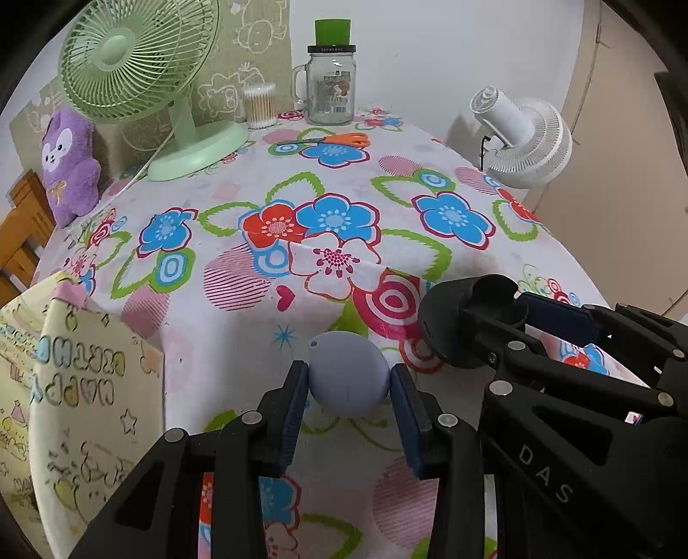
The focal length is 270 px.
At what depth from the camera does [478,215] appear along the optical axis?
0.233m

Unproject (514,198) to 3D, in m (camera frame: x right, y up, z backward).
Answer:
(0.208, 0.127, -0.263)

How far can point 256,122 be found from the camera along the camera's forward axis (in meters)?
0.349

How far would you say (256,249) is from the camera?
19.9cm

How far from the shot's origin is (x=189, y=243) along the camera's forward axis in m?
0.204

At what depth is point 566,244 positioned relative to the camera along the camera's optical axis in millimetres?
856

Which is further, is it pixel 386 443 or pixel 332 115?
pixel 332 115

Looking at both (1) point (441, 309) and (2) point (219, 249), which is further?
(2) point (219, 249)

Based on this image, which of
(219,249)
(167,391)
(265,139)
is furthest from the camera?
(265,139)

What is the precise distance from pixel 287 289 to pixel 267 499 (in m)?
0.133

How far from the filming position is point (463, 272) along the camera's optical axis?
19.0 cm

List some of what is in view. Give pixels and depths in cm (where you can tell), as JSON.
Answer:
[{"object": "white fan", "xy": [524, 142], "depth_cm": 45.1}, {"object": "flowered tablecloth", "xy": [336, 181], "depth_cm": 25.4}, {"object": "green desk fan", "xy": [137, 64]}, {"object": "purple plush", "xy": [71, 163]}, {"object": "printed bag", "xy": [64, 387]}, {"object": "cotton-swab tub", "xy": [259, 105], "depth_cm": 32.3}]

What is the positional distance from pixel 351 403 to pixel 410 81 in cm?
66.1

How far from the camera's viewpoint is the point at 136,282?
0.179 meters

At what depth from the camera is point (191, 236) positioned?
208 mm

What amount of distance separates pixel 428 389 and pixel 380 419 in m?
0.033

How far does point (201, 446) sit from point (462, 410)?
134mm

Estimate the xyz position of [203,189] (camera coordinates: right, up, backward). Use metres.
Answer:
(-0.164, 0.127, -0.252)
